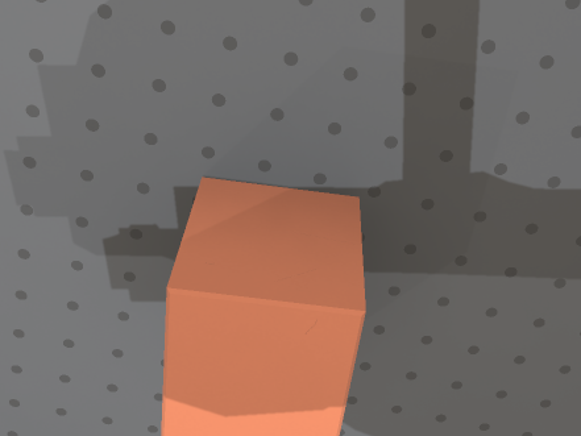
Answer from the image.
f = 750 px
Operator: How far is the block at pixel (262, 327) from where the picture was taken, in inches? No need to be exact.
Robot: 6in.
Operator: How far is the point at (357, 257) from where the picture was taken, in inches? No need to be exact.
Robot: 7in.
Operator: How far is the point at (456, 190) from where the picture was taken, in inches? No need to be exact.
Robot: 8in.
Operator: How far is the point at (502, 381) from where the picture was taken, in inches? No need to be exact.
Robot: 9in.
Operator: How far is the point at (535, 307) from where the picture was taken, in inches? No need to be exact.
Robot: 8in.
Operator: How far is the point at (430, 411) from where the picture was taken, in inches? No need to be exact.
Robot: 9in.
